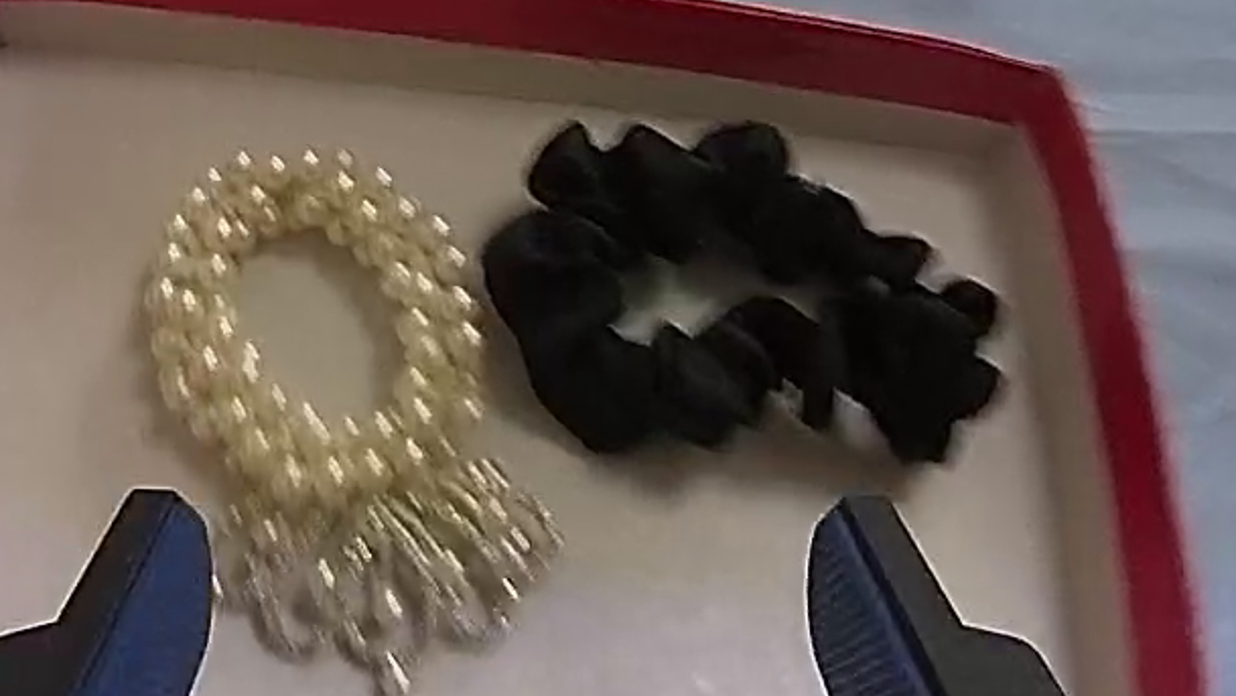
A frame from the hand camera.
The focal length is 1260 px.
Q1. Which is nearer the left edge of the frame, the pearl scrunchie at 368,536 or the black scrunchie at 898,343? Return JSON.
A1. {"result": "the pearl scrunchie"}

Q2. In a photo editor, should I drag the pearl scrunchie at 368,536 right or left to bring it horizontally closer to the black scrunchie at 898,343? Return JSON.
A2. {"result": "right"}

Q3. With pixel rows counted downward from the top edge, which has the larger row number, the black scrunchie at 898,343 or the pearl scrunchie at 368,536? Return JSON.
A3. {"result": "the pearl scrunchie"}

